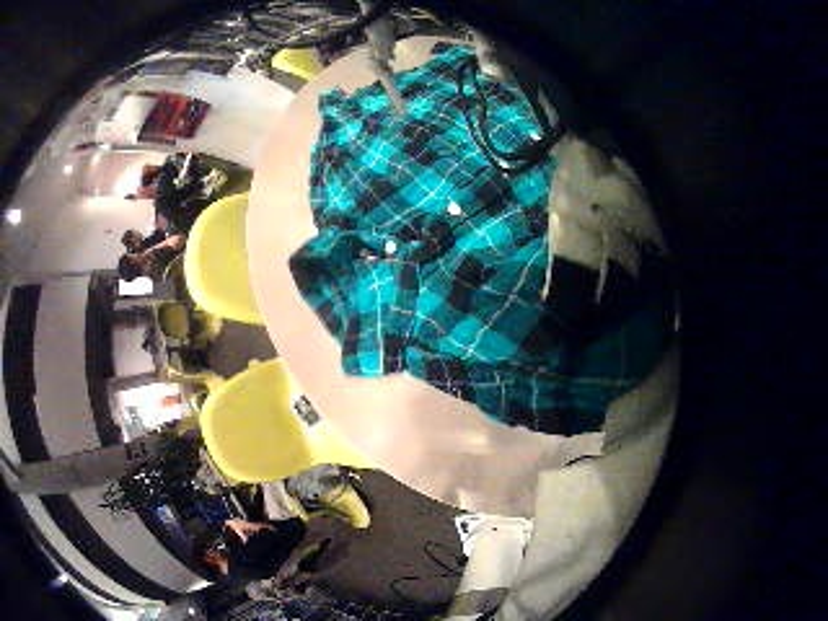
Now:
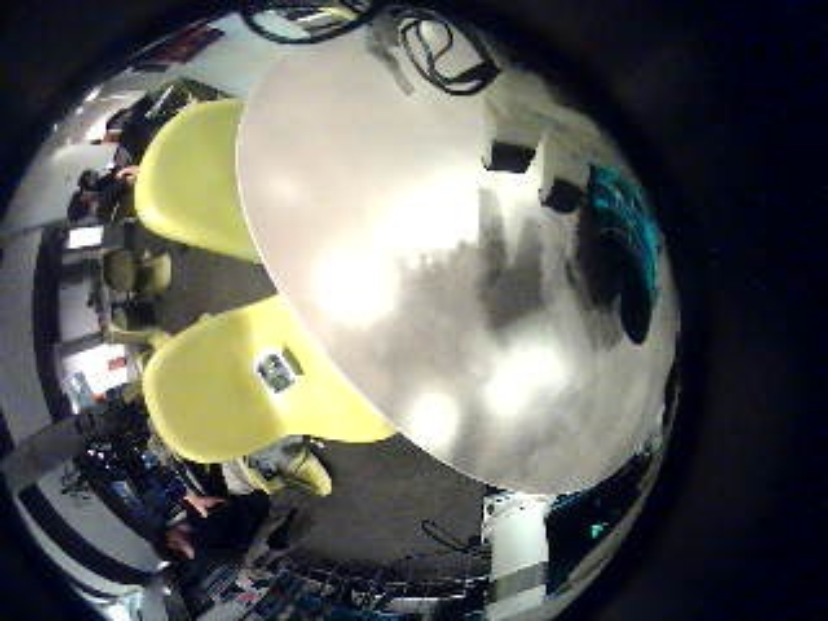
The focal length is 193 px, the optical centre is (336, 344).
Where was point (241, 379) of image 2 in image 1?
[281, 415]
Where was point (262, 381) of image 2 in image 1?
[297, 416]
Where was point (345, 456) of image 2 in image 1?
[384, 493]
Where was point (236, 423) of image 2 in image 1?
[275, 450]
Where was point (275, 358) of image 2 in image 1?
[305, 398]
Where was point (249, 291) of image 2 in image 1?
hidden
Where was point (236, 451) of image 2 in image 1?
[274, 474]
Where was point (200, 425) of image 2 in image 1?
[245, 451]
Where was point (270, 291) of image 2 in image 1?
hidden
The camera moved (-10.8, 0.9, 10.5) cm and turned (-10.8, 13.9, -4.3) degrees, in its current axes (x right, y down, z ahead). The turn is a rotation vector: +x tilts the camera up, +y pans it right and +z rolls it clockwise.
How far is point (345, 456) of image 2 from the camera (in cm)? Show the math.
Same point in image 1: (384, 493)
Lens distortion: too large to triangulate
Depth ≈ 121.8 cm
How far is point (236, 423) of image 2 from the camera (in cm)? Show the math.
Same point in image 1: (275, 450)
Lens distortion: too large to triangulate
Depth ≈ 57.7 cm
